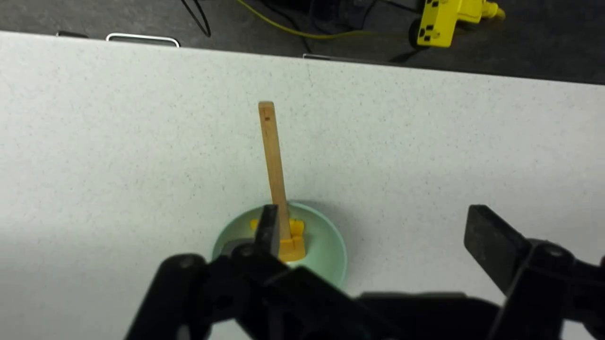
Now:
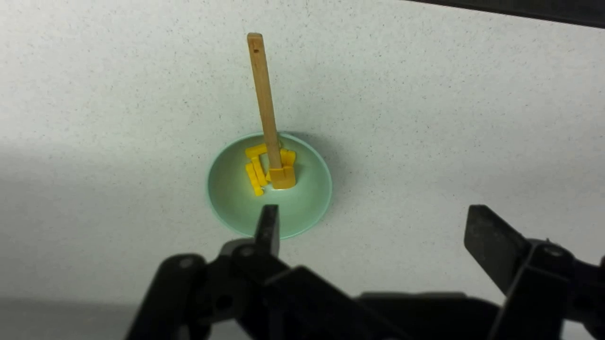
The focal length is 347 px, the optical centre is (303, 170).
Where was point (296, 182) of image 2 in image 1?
[306, 253]
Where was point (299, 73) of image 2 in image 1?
[304, 141]
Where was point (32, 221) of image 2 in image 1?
[12, 314]
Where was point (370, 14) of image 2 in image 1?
[372, 82]
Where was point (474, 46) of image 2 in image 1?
[477, 106]
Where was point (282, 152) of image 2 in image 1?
[291, 221]
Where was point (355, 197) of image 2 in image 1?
[369, 266]
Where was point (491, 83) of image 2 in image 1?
[497, 141]
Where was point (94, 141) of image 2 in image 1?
[88, 221]
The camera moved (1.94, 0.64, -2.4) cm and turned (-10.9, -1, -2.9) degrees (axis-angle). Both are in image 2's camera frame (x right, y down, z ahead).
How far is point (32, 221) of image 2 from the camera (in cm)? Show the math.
In image 1: (12, 314)
Lens distortion: small
Without the rotation = (12, 314) rotated by (10.9, 1, 2.9) degrees = (32, 227)
Parallax in y = 227 - 221 = 6 px, too small to triangulate
Estimated depth ≈ 57.4 cm
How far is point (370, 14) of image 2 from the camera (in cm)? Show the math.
In image 1: (372, 82)
Lens distortion: small
Without the rotation = (372, 82) rotated by (10.9, 1, 2.9) degrees = (390, 11)
Parallax in x = 390 - 370 = 20 px
Pixels from centre = 390 - 303 = 87 px
Depth = (focal length * move right - pixels from centre * move ahead) / parallax = (347 * 1.94 - 87 * (-2.4)) / 20 = (673.18 - (-208.8)) / 20 = 881.98 / 20 = 44.1 cm
